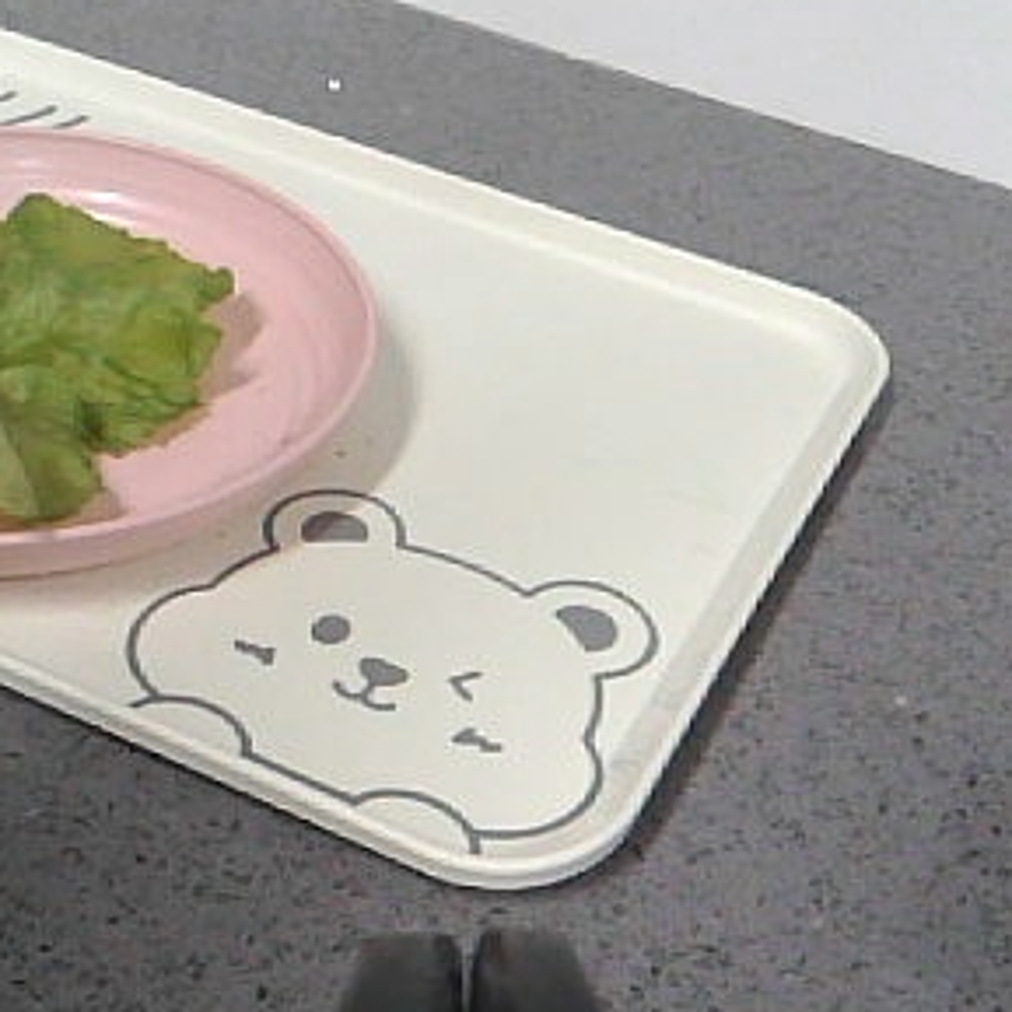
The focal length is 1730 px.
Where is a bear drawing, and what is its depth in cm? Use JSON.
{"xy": [358, 663], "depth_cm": 41.1}
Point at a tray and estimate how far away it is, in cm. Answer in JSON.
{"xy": [453, 646], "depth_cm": 41.9}
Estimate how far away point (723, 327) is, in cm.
54.8
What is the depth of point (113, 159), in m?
0.529
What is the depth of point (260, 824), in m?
0.372
